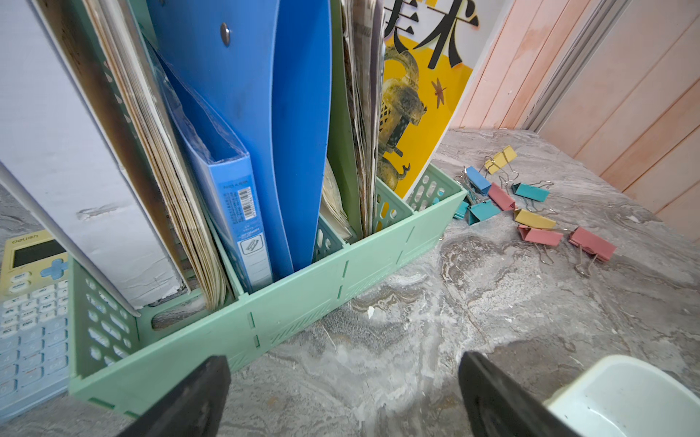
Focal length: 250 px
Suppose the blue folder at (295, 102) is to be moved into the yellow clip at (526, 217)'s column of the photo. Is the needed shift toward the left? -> no
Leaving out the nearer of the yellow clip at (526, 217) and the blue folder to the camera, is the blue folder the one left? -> no
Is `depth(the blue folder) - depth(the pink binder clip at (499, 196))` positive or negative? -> negative
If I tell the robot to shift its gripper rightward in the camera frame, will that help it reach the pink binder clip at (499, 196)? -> yes
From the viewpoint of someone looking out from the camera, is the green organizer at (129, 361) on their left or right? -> left
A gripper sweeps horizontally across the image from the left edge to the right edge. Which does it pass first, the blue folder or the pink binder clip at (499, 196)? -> the blue folder
